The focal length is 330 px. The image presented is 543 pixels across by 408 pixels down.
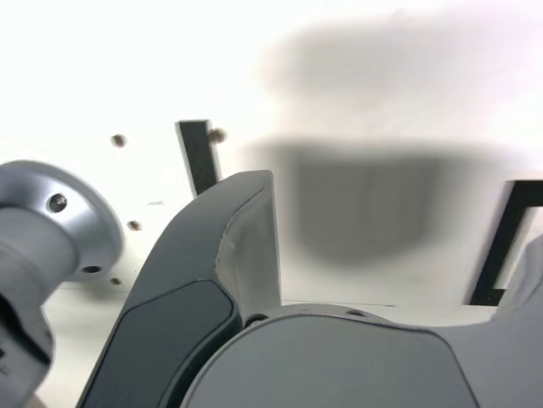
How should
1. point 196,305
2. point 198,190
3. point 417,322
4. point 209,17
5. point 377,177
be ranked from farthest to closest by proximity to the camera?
point 417,322 → point 198,190 → point 377,177 → point 209,17 → point 196,305

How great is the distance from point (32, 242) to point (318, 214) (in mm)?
181

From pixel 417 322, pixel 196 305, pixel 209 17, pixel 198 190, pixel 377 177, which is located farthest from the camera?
pixel 417 322

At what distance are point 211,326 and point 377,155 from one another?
0.506 feet

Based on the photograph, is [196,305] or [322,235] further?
[322,235]

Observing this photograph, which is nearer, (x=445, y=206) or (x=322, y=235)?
(x=445, y=206)

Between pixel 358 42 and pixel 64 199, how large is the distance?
0.204 meters

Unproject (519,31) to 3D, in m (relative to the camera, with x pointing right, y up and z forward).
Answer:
(0.113, 0.078, 0.149)

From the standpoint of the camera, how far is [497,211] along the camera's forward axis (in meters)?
0.200

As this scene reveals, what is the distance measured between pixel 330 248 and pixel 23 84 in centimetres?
21.7

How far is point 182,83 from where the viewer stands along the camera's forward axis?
181mm

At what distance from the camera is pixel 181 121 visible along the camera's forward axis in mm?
194

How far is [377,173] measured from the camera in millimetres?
196

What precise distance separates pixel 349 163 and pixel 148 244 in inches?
6.27

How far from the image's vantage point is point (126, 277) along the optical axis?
0.277 metres

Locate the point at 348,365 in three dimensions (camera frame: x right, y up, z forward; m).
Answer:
(0.013, -0.025, 0.052)

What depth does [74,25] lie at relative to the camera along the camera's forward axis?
0.563 ft

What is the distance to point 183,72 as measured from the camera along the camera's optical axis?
0.584ft

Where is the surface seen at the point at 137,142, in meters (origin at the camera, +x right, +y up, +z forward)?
(-0.081, 0.039, 0.205)

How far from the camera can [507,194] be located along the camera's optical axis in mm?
193

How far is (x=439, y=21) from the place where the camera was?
0.151m

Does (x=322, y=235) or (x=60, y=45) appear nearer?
(x=60, y=45)

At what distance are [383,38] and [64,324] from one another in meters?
0.371
